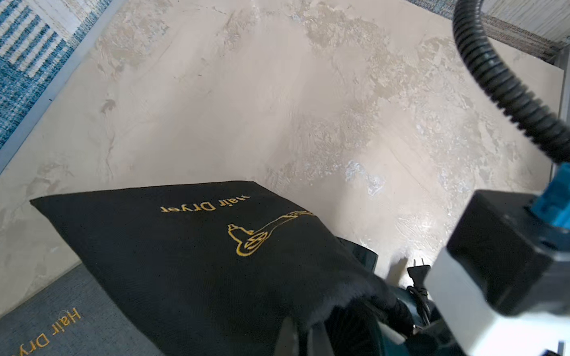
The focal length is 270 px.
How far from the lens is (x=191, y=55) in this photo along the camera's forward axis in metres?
0.427

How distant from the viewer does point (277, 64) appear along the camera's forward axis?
426 millimetres

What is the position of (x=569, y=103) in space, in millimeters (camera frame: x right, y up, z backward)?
(471, 116, -409)

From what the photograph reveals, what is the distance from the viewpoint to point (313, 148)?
0.391 metres

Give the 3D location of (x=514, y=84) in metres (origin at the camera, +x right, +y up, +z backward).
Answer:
(0.076, 0.029, -0.083)

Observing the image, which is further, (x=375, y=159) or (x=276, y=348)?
(x=375, y=159)

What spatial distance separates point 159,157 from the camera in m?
0.385

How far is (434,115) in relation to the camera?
40.6 centimetres

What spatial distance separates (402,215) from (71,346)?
0.425 metres

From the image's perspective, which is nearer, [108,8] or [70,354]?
[70,354]

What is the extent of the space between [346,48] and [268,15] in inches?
5.41

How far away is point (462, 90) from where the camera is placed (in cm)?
41.6

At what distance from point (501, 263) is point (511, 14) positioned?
0.572 meters

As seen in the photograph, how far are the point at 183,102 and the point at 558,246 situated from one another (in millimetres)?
421

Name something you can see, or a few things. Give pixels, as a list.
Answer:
- black pouch (184,253)

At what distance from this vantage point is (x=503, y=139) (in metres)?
0.395

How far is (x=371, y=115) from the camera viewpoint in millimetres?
405

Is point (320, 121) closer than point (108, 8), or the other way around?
point (320, 121)
